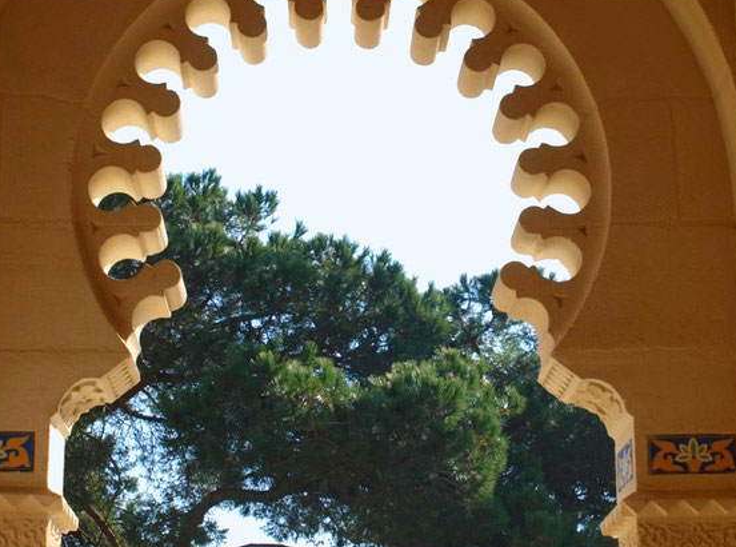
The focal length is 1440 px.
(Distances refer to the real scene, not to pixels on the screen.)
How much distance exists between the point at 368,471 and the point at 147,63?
8.78 m

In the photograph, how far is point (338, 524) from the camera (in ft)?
49.1

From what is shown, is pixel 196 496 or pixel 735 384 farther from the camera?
pixel 196 496

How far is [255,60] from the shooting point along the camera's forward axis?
6372 mm

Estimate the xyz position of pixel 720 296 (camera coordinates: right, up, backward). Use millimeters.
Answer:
(1437, -95, -5897)

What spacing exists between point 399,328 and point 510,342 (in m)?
1.82

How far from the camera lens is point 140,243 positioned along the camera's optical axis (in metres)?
6.03

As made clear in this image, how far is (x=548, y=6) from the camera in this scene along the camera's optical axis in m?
6.26

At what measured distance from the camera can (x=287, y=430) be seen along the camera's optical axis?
14.6 meters

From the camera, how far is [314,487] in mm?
15014

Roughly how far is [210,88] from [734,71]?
2.23 metres

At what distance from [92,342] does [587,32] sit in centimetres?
248

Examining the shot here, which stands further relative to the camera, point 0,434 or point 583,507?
point 583,507

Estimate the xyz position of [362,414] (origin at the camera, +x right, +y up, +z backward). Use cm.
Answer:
(-6, -141, -1444)

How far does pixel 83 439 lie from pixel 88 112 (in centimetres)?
964

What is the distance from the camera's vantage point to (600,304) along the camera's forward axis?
5847mm

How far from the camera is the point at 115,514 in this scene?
15049 mm

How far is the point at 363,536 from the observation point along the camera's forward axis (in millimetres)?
14793

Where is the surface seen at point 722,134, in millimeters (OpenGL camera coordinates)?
(1497, 589, -6117)

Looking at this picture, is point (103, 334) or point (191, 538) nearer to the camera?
point (103, 334)

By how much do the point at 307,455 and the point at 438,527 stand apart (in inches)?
59.4
